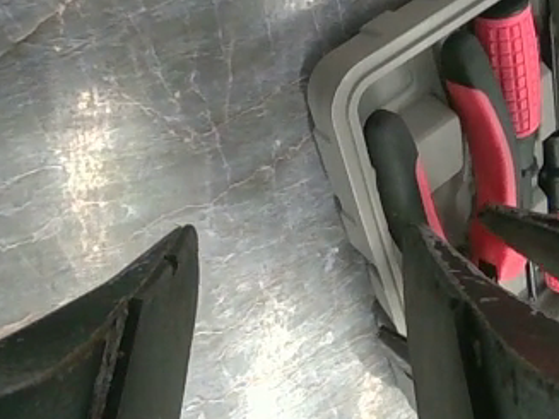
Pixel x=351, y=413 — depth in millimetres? 311
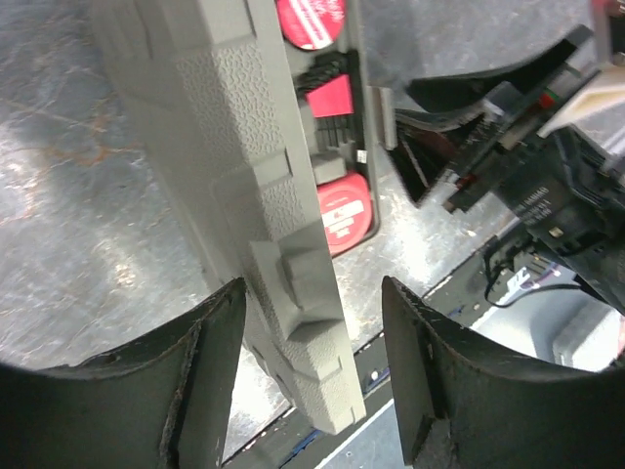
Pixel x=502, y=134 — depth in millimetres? 185
